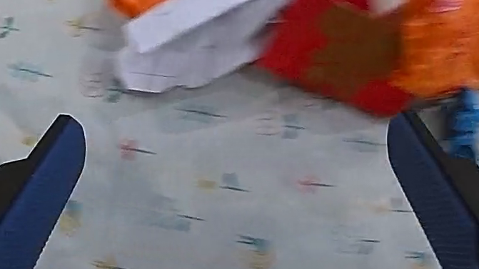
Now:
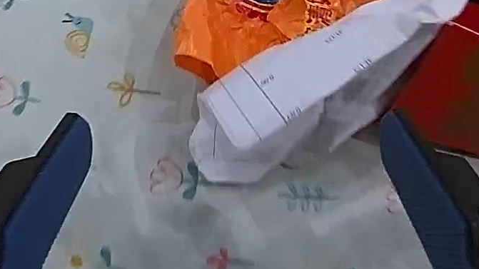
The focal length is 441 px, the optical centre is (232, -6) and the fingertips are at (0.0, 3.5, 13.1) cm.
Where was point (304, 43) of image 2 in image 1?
out of view
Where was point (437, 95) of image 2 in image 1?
[298, 44]
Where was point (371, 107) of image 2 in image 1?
[248, 49]
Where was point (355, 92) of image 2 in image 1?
[230, 32]
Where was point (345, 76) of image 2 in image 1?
[215, 14]
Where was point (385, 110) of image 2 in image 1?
[260, 54]
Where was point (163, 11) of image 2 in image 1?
out of view
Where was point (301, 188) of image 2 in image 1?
[195, 104]
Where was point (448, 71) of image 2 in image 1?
[305, 25]
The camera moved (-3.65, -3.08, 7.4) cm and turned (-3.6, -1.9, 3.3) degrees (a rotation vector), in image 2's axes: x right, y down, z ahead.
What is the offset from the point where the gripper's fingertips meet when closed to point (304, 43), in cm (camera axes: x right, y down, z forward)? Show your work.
Same point in image 1: out of view, so can't triangulate
Estimated depth: about 15.0 cm
Right of the camera = (x - centre x) * depth / focal length = (304 - 232) * 15.0 / 441 = 2.4 cm
Down from the camera = (y - centre y) * depth / focal length = (43 - (-6)) * 15.0 / 441 = 1.7 cm
Offset = (right, down, depth) - fingertips = (2.4, 1.7, 15.0) - (0.0, 3.5, 13.1) = (2.4, -1.8, 1.9) cm
Between the fingers? no
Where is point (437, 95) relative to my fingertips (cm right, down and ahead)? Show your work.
Same point in image 1: (298, 44)
Lens distortion: too large to triangulate
Estimated depth: about 15.7 cm
Right of the camera: about 8.0 cm
Down from the camera: about 4.0 cm
Offset = (right, down, depth) - fingertips = (8.0, 4.0, 15.7) - (0.0, 3.5, 13.1) = (8.0, 0.5, 2.6) cm
Between the fingers? no
